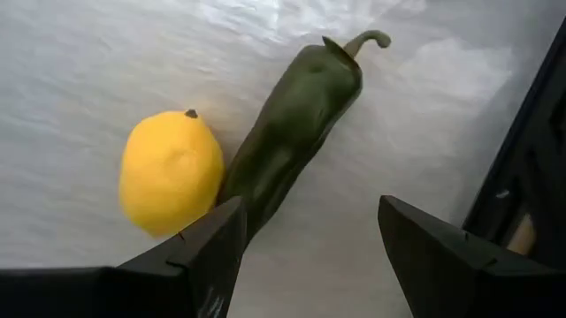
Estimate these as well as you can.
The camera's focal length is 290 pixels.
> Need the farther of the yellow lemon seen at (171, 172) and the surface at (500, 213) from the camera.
The surface at (500, 213), I'd say.
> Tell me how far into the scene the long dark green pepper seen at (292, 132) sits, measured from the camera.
About 135 millimetres from the camera.
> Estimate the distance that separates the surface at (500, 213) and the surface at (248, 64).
The distance is about 170 millimetres.
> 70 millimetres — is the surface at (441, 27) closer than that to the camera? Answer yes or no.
No
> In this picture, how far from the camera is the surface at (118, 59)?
The depth is 169 millimetres.
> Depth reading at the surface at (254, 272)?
Maybe 203 millimetres.
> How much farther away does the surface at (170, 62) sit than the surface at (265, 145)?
Looks like 30 millimetres.
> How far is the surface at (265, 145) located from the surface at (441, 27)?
Looks like 117 millimetres.
